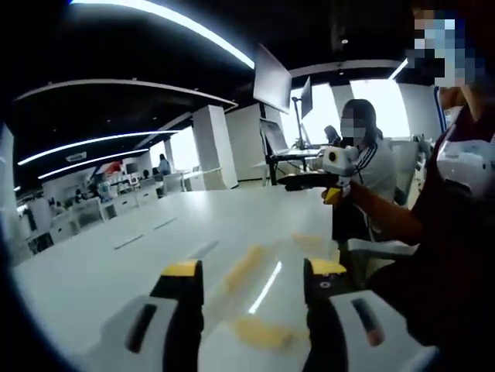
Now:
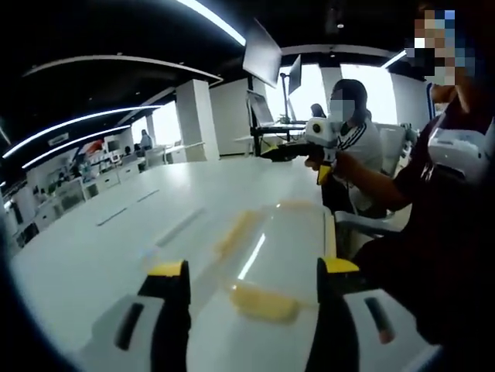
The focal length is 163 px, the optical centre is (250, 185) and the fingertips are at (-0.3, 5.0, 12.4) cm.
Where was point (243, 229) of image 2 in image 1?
[254, 264]
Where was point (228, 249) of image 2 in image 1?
[236, 282]
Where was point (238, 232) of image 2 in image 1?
[249, 267]
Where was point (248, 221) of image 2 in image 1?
[260, 256]
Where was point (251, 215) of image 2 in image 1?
[264, 250]
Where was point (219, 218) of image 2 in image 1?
[232, 252]
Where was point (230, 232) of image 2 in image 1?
[241, 265]
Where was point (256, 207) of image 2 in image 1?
[269, 241]
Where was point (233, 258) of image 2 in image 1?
[242, 292]
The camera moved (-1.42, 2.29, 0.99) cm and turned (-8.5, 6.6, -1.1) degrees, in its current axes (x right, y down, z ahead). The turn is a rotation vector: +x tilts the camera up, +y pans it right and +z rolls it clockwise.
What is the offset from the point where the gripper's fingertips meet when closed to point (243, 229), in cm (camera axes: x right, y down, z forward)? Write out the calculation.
In image 1: (254, 264)
Lens distortion: small
Corrected for the turn = (254, 264) rotated by (8.5, -6.6, 1.1) degrees = (234, 236)
Disparity in x = 234 − 243 = -9 px, too small to triangulate
Depth by eye ≈ 26.5 cm
Right of the camera ≈ -1.3 cm
Down from the camera ≈ 7.2 cm
Offset = (right, down, depth) − fingertips = (-1.3, 7.2, 26.5) − (-0.3, 5.0, 12.4) = (-1.0, 2.2, 14.1) cm
Between the fingers? no
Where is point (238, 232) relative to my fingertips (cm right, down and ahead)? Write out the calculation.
In image 1: (249, 267)
Lens distortion: small
Corrected for the turn = (249, 267) rotated by (8.5, -6.6, 1.1) degrees = (229, 239)
Disparity in x = 229 − 238 = -9 px, too small to triangulate
Depth by eye ≈ 25.4 cm
Right of the camera ≈ -2.0 cm
Down from the camera ≈ 7.6 cm
Offset = (right, down, depth) − fingertips = (-2.0, 7.6, 25.4) − (-0.3, 5.0, 12.4) = (-1.7, 2.6, 13.0) cm
Between the fingers? no
